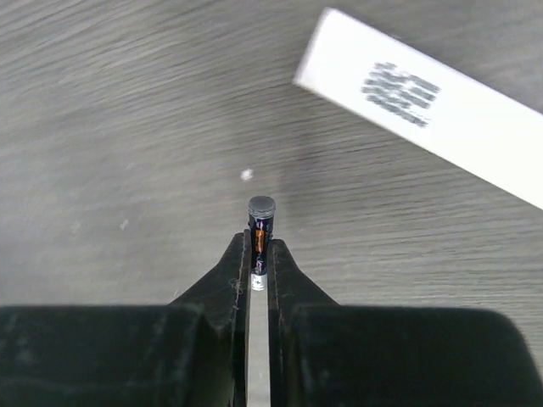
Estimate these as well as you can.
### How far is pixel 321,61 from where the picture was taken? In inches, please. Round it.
5 in

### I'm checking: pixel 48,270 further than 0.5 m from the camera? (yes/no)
No

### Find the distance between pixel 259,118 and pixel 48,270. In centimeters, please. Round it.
18 cm

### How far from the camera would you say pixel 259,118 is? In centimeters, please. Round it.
16 cm

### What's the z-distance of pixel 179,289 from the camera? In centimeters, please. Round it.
21 cm

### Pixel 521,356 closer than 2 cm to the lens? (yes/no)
No

